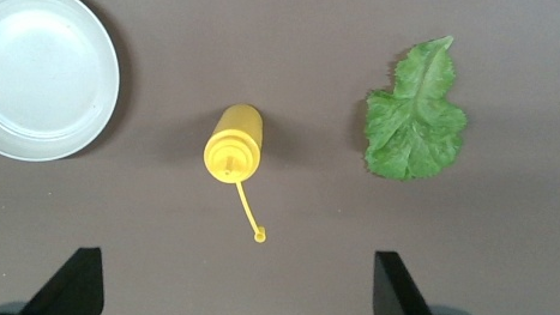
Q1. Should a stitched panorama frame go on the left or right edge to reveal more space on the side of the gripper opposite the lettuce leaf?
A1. Left.

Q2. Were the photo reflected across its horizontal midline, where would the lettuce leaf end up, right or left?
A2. Right.

